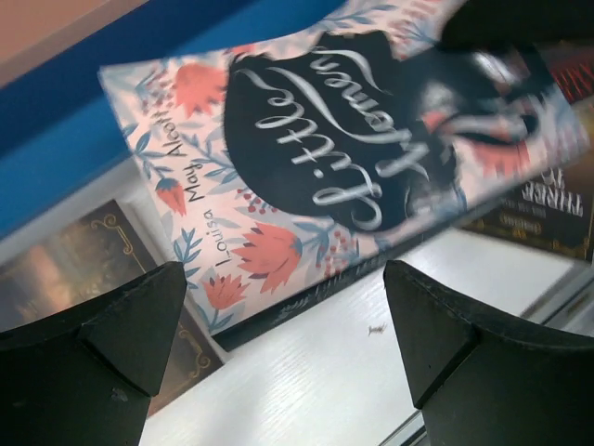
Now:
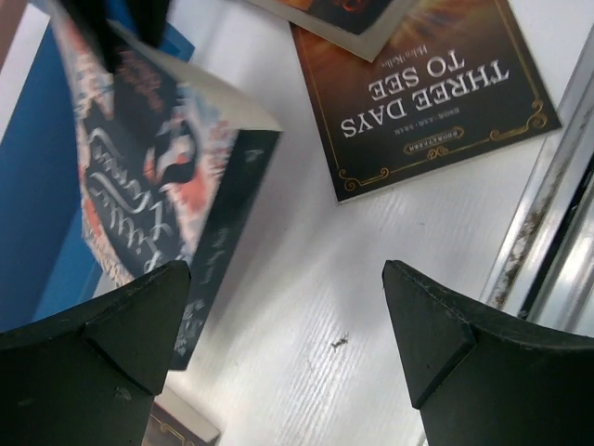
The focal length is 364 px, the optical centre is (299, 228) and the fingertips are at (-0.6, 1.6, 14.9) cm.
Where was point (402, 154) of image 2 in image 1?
[498, 219]
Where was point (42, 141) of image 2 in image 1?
out of view
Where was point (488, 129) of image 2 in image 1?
[553, 237]
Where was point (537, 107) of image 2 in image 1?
[586, 242]
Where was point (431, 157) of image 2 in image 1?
[513, 233]
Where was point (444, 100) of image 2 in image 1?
[541, 203]
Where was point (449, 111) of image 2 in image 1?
[539, 210]
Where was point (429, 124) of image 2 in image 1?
[524, 211]
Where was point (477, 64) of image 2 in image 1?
[569, 189]
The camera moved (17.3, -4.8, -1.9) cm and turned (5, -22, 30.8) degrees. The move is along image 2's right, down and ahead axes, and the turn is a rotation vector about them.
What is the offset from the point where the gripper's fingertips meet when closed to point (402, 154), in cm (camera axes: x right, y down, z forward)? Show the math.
In image 1: (498, 219)
Lens distortion: small
Without the rotation = (498, 219) rotated by (-5, 22, -30.8) degrees = (688, 72)
Parallax in x = 688 − 402 = 286 px
Pixels from centre = 688 − 299 = 389 px
Depth = (focal length × move right − pixels from centre × move ahead) / parallax = (364 × 17.3 − 389 × (-1.9)) / 286 = (6297.2 − (-739.1)) / 286 = 7036.3 / 286 = 24.6 cm
Right of the camera = (x − centre x) × depth / focal length = (402 − 299) × 24.6 / 364 = 7.0 cm
Down from the camera = (y − centre y) × depth / focal length = (154 − 228) × 24.6 / 364 = -5.0 cm
Offset = (right, down, depth) − fingertips = (7.0, -5.0, 24.6) − (-0.6, 1.6, 14.9) = (7.6, -6.6, 9.7) cm
Between the fingers? no
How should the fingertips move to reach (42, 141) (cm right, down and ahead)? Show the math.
In image 1: out of view, so can't triangulate
Depth by eye ≈ 29.6 cm
Right of the camera ≈ -21.2 cm
Down from the camera ≈ -7.1 cm
Offset = (right, down, depth) − fingertips = (-21.2, -7.1, 29.6) − (-0.6, 1.6, 14.9) = (-20.6, -8.7, 14.7) cm
Between the fingers? no
